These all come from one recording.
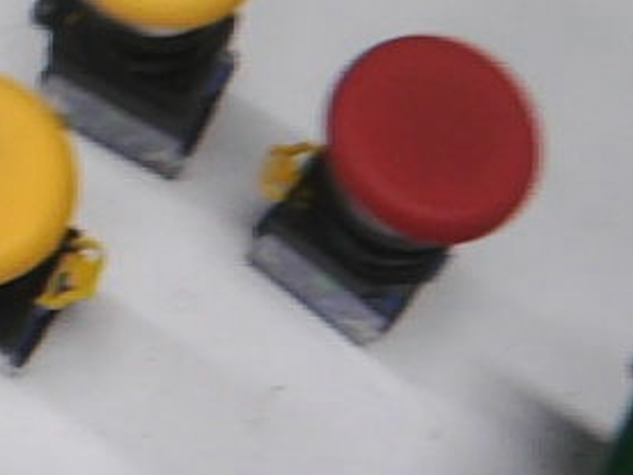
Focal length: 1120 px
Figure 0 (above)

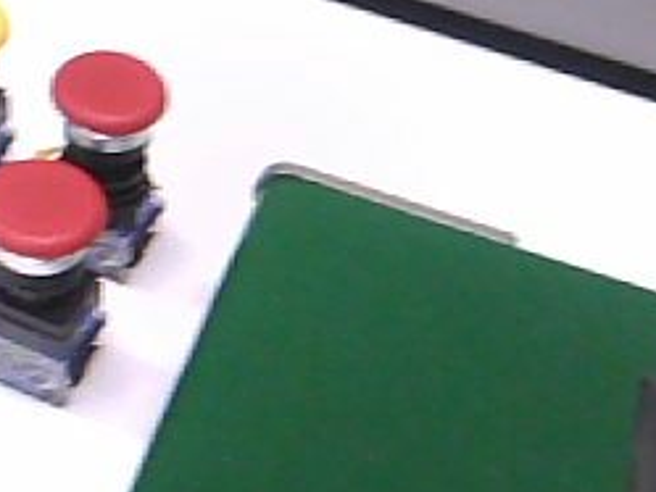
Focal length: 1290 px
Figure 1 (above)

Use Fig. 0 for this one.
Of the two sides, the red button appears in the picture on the right.
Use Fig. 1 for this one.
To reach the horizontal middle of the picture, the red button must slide right.
